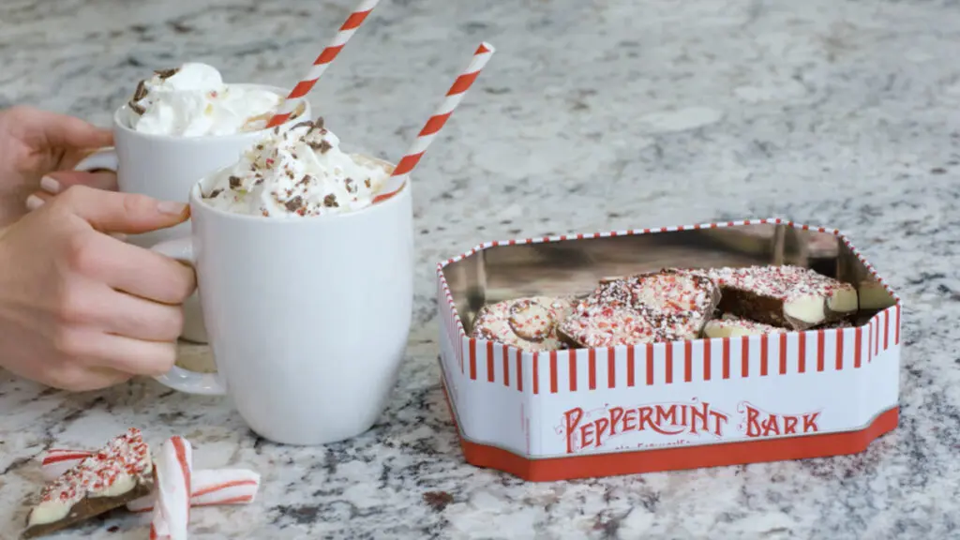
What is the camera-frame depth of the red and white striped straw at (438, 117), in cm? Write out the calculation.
Edge pixels: (491, 45), (381, 202)
True span across the view ≈ 7.8 cm
Span in pixels = sqrt((491 - 381)^2 + (202 - 45)^2) = 192 px
Focal length ≈ 2310 px
Depth = focal length * true span / span in pixels = 2310 * 7.8 / 192 = 93.8 cm
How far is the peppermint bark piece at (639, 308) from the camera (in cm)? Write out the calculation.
Edge pixels: (563, 318), (717, 303)
True span across the view ≈ 6.5 cm
Span in pixels = sqrt((717 - 563)^2 + (318 - 303)^2) = 155 px
Depth = focal length * true span / span in pixels = 2310 * 6.5 / 155 = 96.9 cm
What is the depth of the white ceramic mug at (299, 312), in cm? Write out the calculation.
Edge pixels: (287, 219), (287, 444)
True span across the view ≈ 9.2 cm
Span in pixels = 444 - 219 = 225 px
Depth = focal length * true span / span in pixels = 2310 * 9.2 / 225 = 94.5 cm
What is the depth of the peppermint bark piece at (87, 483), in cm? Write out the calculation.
Edge pixels: (22, 534), (151, 457)
True span across the view ≈ 6.0 cm
Span in pixels = sqrt((151 - 22)^2 + (534 - 457)^2) = 150 px
Depth = focal length * true span / span in pixels = 2310 * 6.0 / 150 = 92.4 cm
